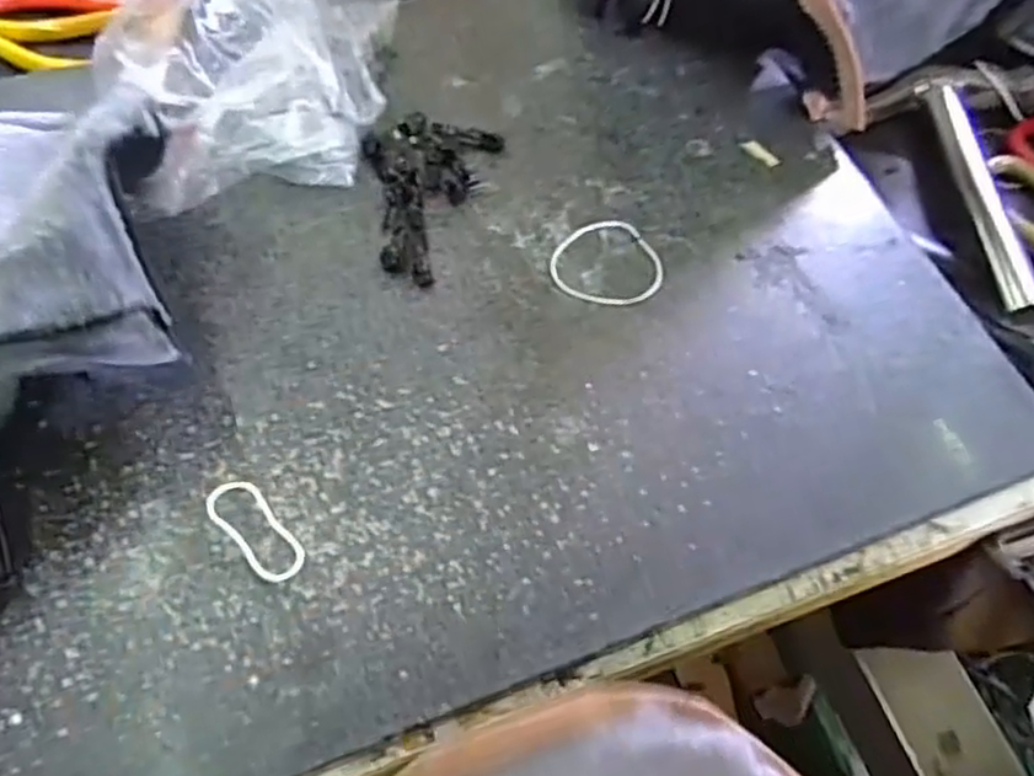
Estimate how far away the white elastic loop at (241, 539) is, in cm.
34.2
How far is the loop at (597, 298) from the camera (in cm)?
41.6
